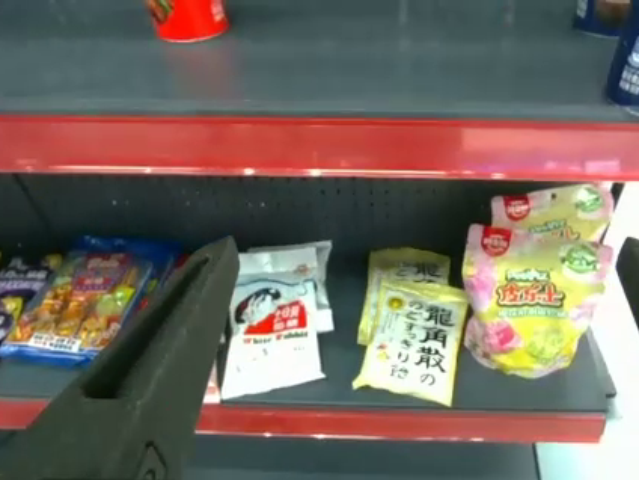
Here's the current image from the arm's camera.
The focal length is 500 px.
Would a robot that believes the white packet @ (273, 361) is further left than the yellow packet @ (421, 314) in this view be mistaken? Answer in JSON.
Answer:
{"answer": "no"}
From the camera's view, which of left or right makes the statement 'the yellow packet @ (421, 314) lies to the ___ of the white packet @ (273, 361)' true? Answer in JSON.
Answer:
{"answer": "right"}
